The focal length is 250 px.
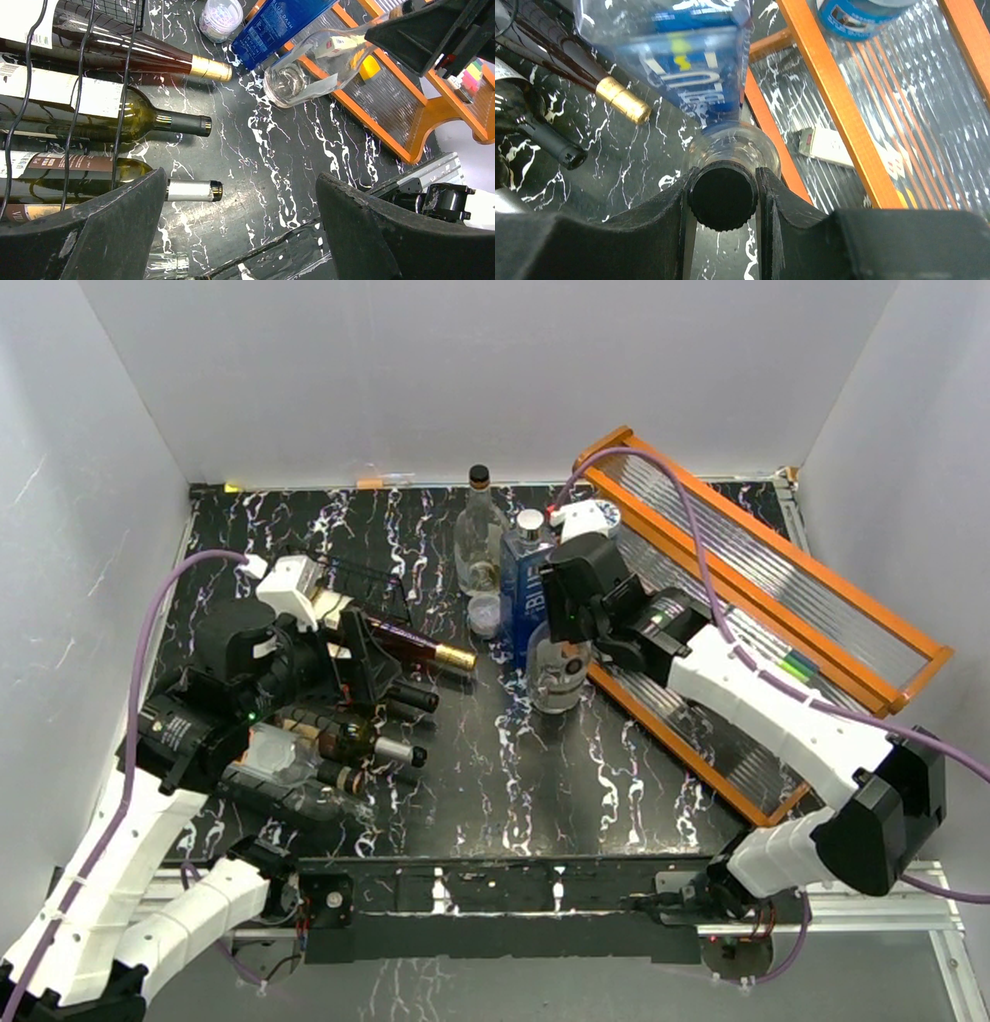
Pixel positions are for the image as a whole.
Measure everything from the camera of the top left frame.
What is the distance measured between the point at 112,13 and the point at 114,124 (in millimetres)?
197

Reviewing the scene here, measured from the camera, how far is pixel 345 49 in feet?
1.028

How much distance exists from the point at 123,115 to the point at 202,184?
12.7cm

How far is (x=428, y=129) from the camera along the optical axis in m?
0.585

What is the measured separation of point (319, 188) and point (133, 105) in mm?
245

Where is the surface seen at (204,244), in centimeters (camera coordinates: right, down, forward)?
(-6.0, 15.6, 38.6)

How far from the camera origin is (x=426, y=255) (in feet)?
0.193

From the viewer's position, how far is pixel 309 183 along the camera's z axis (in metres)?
0.481

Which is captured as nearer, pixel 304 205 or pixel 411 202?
pixel 304 205

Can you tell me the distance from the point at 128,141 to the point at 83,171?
0.205 feet

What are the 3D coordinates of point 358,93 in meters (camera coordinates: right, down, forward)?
(0.258, -0.110, 0.563)

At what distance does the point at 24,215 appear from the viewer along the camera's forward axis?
0.246m

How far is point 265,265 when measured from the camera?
42.6 centimetres

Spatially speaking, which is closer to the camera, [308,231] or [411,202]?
[308,231]

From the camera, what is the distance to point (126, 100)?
0.294 meters

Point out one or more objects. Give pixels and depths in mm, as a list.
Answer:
- wine rack (124, 87): 275 mm

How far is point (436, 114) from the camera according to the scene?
0.593 meters

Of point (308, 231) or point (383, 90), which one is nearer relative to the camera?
point (308, 231)
